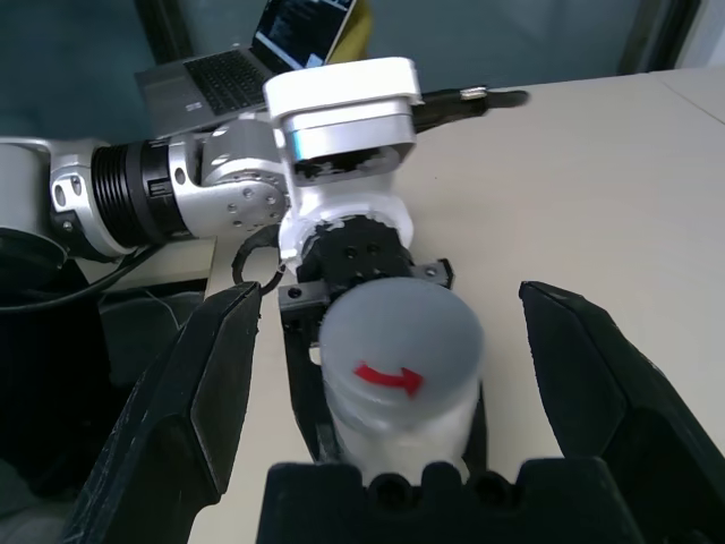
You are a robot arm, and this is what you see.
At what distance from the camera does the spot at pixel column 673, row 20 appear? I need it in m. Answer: About 1.348 m.
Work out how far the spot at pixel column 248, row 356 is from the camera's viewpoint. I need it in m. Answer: About 0.110 m.
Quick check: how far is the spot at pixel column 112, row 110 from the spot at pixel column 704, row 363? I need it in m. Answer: About 1.204 m.
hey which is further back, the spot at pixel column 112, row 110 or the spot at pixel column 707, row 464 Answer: The spot at pixel column 112, row 110.
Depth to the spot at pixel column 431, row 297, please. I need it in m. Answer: About 0.136 m.
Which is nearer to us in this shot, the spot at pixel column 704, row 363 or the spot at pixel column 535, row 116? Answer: The spot at pixel column 704, row 363.
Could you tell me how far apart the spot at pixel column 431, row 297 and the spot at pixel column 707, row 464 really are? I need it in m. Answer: About 0.080 m.
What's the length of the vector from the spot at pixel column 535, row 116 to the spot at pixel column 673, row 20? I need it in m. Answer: About 1.198 m.
